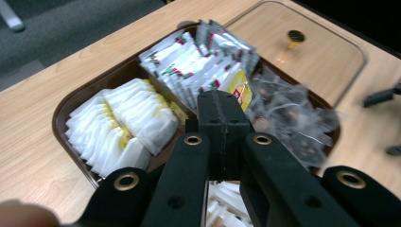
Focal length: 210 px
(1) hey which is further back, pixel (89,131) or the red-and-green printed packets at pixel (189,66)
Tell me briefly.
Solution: It's the red-and-green printed packets at pixel (189,66).
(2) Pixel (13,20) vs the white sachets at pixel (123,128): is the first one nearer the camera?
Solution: No
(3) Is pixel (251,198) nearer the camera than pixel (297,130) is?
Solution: Yes
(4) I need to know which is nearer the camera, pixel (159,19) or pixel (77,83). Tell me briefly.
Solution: Pixel (77,83) is nearer.
